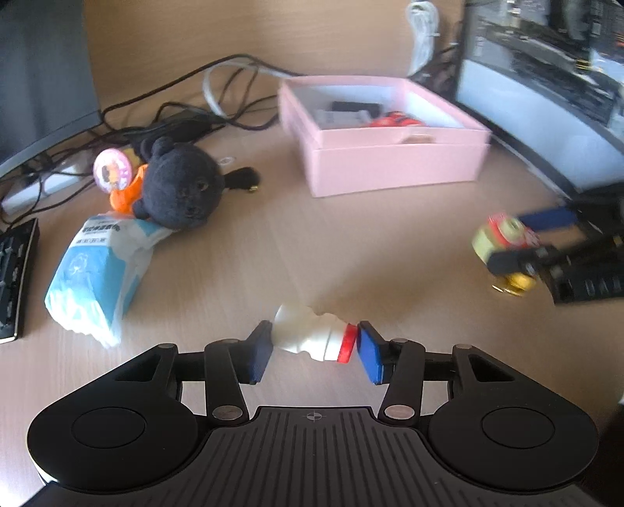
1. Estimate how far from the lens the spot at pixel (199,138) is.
14.5 inches
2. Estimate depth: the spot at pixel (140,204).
8.4 inches
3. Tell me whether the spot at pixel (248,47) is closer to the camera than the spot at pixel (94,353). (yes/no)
No
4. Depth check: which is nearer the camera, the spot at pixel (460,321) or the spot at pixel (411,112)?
The spot at pixel (460,321)
